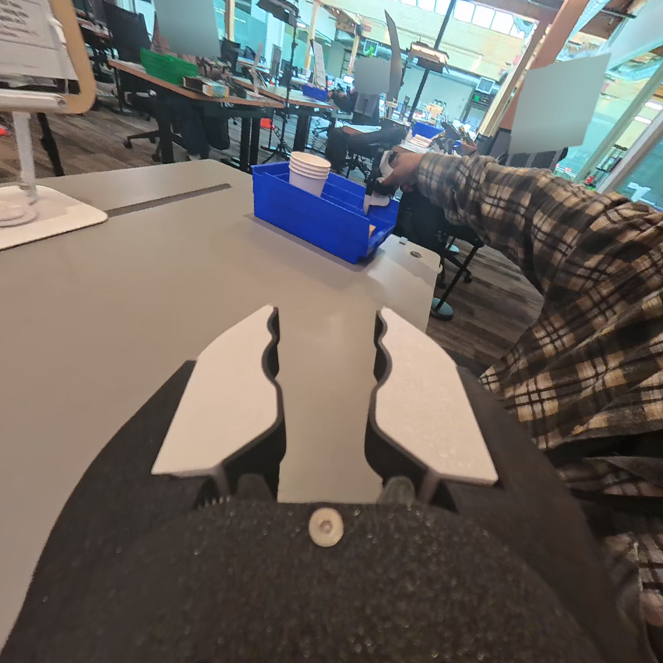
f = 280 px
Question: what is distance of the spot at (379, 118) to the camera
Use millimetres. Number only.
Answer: 3698

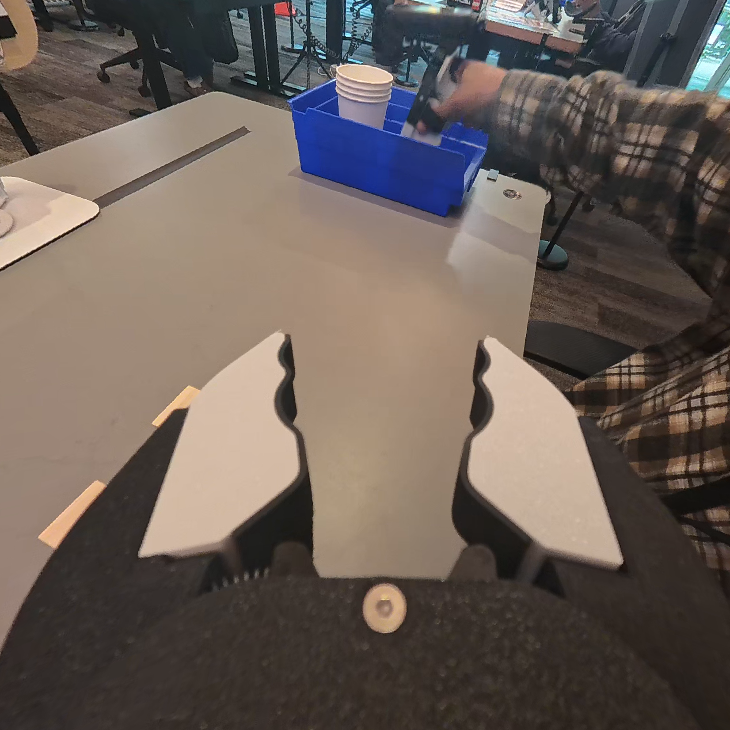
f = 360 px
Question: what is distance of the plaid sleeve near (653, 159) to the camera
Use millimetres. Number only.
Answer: 369

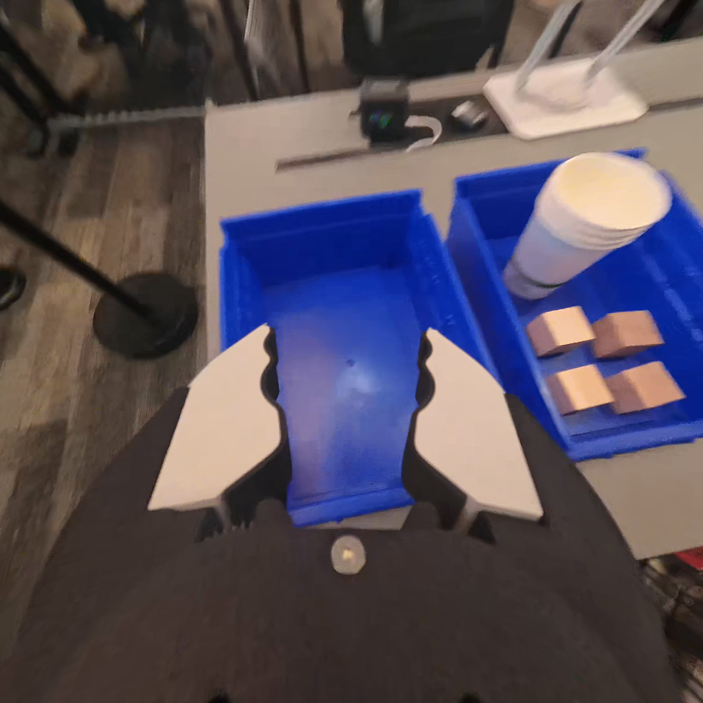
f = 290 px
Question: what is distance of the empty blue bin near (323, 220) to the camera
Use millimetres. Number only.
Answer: 319

